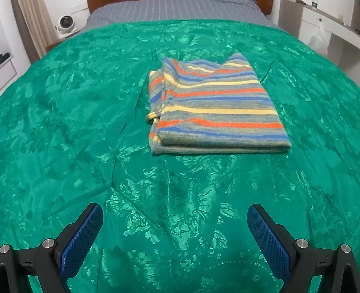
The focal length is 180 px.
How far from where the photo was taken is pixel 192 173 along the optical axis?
21.0 cm

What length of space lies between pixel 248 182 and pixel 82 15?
7.211 ft

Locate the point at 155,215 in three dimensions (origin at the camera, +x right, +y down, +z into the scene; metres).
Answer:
(-0.026, 0.072, 0.177)

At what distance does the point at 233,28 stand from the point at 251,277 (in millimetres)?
887

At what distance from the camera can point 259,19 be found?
92.0cm

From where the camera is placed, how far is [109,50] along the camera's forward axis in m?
0.526

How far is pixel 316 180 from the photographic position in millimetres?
192

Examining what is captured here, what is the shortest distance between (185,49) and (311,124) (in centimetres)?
38.6

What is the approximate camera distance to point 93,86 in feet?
1.158

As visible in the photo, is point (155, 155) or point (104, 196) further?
point (155, 155)

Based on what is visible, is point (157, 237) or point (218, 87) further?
point (218, 87)

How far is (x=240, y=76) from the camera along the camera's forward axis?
30.9cm

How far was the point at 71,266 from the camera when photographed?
0.185 ft

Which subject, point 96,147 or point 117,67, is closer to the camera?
point 96,147

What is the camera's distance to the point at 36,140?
0.254 metres

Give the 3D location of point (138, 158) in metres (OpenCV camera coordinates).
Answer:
(-0.053, 0.015, 0.224)

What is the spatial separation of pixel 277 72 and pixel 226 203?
0.377 m
